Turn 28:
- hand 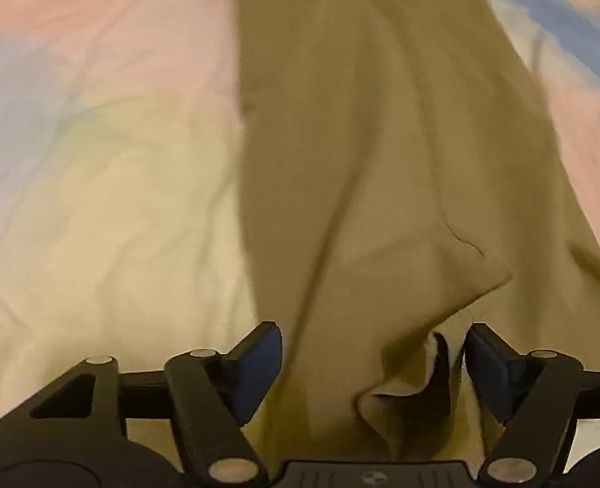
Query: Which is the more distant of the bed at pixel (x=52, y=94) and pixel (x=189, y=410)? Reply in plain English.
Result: The bed at pixel (x=52, y=94) is more distant.
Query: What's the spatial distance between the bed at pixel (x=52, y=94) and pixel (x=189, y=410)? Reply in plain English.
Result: Just about 25.5cm.
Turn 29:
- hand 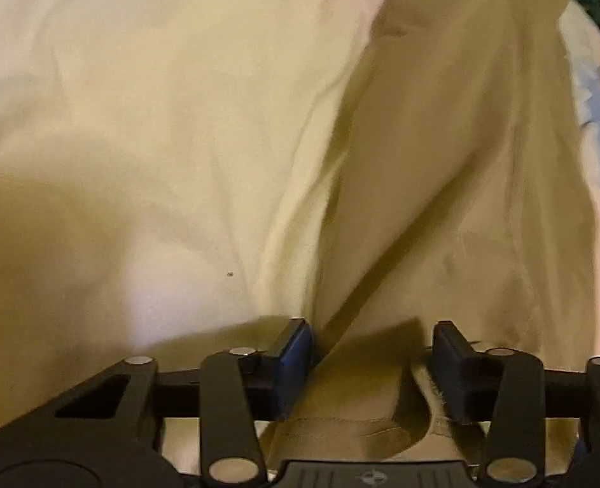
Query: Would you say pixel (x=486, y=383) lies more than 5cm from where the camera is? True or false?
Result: true
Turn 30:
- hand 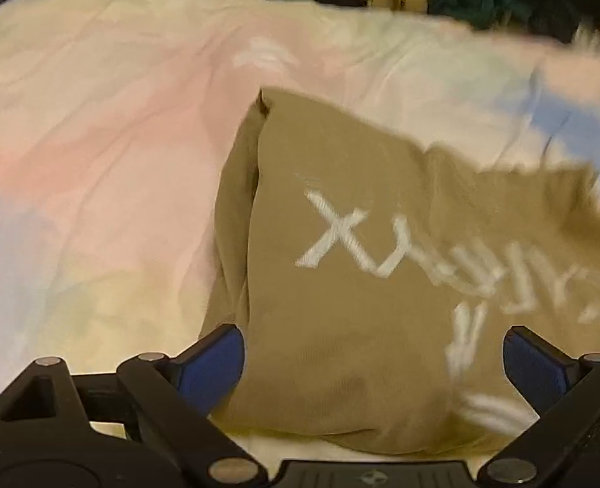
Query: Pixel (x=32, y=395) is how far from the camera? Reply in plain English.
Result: That's 8.5cm.
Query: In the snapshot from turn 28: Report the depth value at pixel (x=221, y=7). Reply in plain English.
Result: It's 33.5cm away.
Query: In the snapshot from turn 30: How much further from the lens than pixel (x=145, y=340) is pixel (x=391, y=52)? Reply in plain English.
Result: About 27.8cm.
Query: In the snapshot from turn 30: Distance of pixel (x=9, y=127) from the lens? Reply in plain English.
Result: I'd estimate 30.4cm.
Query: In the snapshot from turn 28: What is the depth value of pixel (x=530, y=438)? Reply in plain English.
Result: 6.5cm from the camera.
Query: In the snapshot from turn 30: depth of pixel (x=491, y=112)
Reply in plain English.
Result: The camera is 43.2cm from pixel (x=491, y=112).
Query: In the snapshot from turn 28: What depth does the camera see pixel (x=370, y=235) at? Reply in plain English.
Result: It's roughly 21.6cm from the lens.
